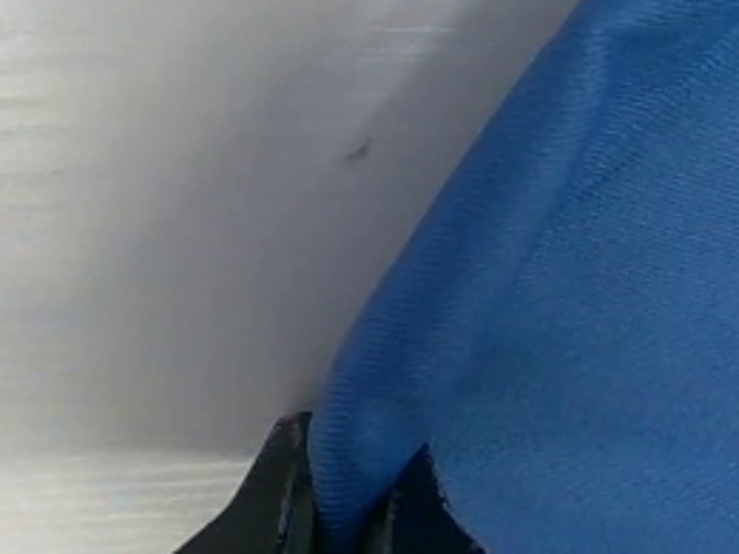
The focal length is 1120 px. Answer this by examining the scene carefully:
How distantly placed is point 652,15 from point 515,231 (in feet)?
0.09

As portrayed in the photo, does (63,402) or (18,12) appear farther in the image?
(63,402)

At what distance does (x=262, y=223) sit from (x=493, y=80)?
31 mm

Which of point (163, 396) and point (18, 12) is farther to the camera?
point (163, 396)

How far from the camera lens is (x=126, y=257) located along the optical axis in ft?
0.44

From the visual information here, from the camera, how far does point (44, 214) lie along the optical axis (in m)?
0.13

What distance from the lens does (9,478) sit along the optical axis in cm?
15.1

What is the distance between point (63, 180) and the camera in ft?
0.42

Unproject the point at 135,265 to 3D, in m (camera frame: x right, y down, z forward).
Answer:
(-0.028, -0.001, 0.134)

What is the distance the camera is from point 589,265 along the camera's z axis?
0.14m

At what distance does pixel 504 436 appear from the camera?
14.7 centimetres

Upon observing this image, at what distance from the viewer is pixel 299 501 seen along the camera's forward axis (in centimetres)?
11.0

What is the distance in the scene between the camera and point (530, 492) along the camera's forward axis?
0.15m

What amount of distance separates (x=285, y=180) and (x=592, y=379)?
4.7cm

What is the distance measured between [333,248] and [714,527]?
0.233 feet

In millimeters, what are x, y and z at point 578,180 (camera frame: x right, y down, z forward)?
(24, -11, 127)

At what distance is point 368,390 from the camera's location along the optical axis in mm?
132

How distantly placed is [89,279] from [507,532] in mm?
67

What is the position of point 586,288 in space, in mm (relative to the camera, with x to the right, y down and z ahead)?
(27, 1, 136)

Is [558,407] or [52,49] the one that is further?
[558,407]
